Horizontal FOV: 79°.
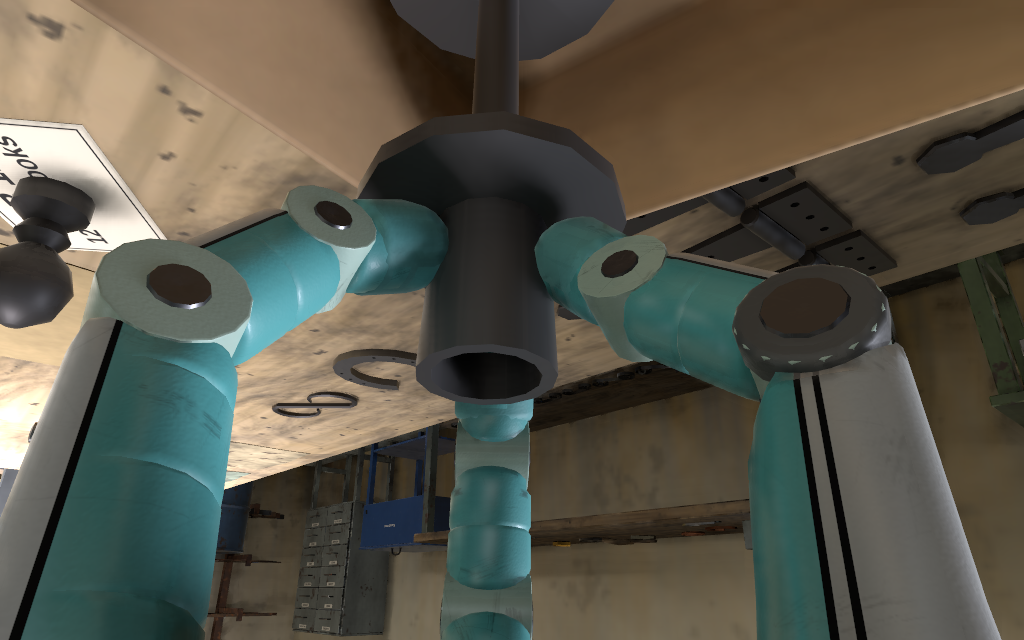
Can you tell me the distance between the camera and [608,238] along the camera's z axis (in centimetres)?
11.3

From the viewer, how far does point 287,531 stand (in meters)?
5.80

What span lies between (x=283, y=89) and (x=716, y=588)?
3.04m

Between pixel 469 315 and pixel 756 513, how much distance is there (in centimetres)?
6.2

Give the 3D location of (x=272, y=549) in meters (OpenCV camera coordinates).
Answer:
(-2.189, 2.097, 5.669)

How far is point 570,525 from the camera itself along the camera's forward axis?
260.4 centimetres

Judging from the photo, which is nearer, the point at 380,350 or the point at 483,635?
the point at 483,635

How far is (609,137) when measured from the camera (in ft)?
0.88

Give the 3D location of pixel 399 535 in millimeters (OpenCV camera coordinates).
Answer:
(-706, 1353, 3895)

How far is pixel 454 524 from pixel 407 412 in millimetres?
796

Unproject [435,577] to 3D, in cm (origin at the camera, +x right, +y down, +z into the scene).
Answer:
(-52.9, 178.2, 429.3)

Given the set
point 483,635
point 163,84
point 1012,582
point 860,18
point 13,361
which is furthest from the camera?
point 1012,582

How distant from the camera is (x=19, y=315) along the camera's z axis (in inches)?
14.48

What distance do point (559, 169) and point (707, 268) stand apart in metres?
0.04

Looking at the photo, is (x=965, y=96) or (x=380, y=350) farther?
(x=380, y=350)

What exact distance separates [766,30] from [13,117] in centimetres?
38.8

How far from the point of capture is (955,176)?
0.39 metres

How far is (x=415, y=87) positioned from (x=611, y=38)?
0.09 m

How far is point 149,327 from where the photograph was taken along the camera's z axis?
0.07 meters

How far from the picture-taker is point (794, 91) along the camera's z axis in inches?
8.88

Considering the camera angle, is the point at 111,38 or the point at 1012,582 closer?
the point at 111,38

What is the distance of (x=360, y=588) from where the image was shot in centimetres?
452.1

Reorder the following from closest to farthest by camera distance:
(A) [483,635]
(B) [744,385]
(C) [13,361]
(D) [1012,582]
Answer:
(B) [744,385] → (A) [483,635] → (C) [13,361] → (D) [1012,582]
